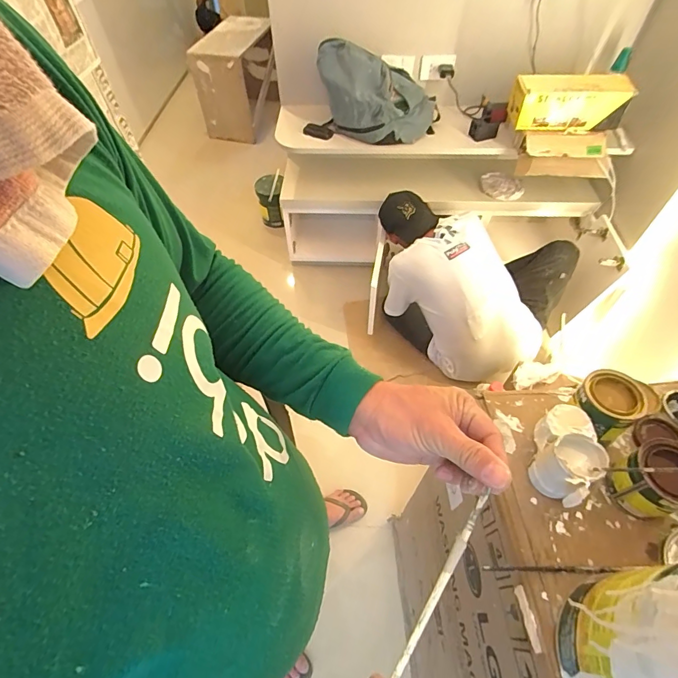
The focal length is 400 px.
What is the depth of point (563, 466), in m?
0.439
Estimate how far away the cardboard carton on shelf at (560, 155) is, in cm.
130.4
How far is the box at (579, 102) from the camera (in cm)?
125.1
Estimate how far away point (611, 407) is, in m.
0.474
